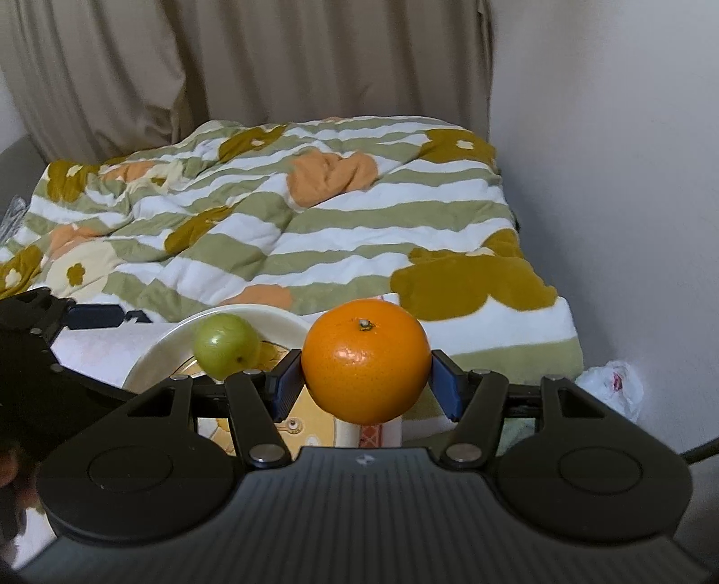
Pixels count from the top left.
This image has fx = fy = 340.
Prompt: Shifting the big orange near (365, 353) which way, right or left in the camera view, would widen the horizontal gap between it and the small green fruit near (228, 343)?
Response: right

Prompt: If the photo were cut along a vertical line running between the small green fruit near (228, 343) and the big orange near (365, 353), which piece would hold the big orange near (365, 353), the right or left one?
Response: right

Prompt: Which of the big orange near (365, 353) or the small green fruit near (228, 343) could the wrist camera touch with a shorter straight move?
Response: the big orange

